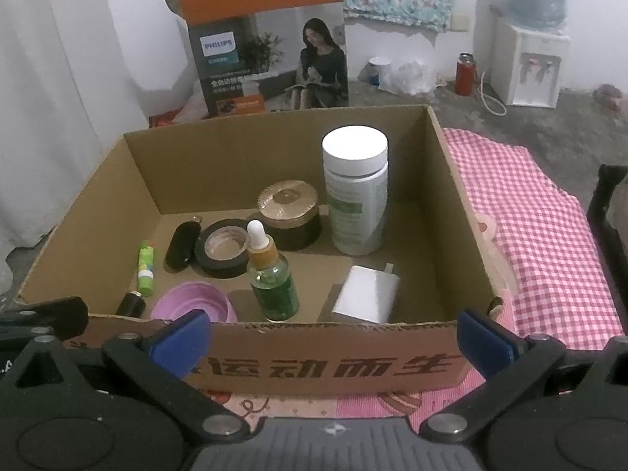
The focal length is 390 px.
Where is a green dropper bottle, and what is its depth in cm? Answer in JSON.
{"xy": [272, 277], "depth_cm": 25.6}
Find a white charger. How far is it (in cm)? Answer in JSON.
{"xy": [367, 296], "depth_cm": 27.4}
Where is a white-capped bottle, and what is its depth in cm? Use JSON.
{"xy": [357, 188], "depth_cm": 28.5}
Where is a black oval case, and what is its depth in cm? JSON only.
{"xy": [181, 246], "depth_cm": 34.6}
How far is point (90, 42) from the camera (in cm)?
99.8
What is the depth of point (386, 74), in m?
1.555
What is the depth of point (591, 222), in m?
0.634
